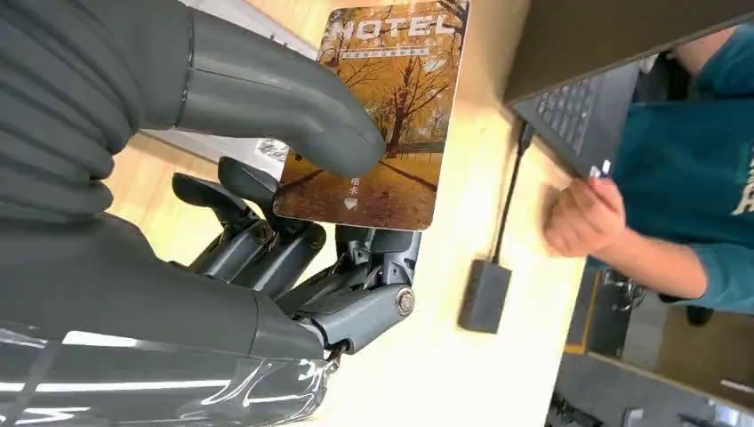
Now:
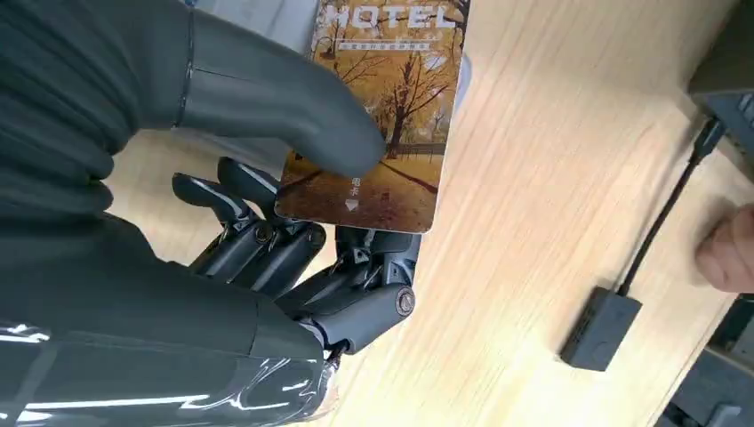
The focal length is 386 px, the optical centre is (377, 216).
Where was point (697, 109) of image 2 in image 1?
[512, 116]
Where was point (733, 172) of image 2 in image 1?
[551, 164]
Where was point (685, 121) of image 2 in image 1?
[506, 124]
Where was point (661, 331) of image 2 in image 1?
[535, 298]
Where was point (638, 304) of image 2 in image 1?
[509, 271]
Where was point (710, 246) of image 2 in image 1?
[551, 222]
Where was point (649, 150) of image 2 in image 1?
[488, 147]
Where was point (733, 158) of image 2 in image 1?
[548, 153]
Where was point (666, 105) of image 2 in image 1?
[491, 113]
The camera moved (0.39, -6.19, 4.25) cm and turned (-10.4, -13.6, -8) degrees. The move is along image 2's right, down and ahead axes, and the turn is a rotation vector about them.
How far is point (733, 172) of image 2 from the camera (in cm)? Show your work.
In image 1: (551, 164)
Lens distortion: small
With the camera's turn undone = (551, 164) rotated by (10.4, 13.6, 8) degrees = (700, 113)
Shift in y = 113 - 172 = -59 px
Pixels from centre = 113 - 216 = -103 px
Depth = (focal length × move down - pixels from centre × move ahead) / shift = (386 × (-6.19) - (-103) × 4.25) / (-59) = (-2389.34 - (-437.75)) / (-59) = -1951.59 / (-59) = 33.1 cm
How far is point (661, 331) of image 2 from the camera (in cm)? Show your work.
In image 1: (535, 298)
Lens distortion: small
With the camera's turn undone = (535, 298) rotated by (10.4, 13.6, 8) degrees = (639, 263)
Shift in y = 263 - 331 = -68 px
Pixels from centre = 263 - 216 = 47 px
Depth = (focal length × move down - pixels from centre × move ahead) / shift = (386 × (-6.19) - 47 × 4.25) / (-68) = (-2389.34 - 199.75) / (-68) = -2589.09 / (-68) = 38.1 cm
